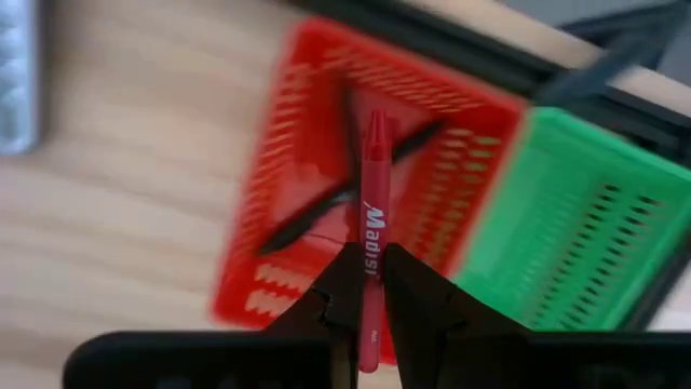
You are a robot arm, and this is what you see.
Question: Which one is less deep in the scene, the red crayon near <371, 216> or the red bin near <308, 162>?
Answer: red crayon

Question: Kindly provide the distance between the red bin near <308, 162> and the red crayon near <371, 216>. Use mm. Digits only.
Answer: 121

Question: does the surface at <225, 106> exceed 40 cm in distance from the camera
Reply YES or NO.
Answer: NO

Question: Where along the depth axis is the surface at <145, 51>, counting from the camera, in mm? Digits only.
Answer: 191

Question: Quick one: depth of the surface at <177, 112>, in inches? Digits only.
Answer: 8.0

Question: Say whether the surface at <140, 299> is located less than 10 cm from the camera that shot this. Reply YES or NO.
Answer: NO

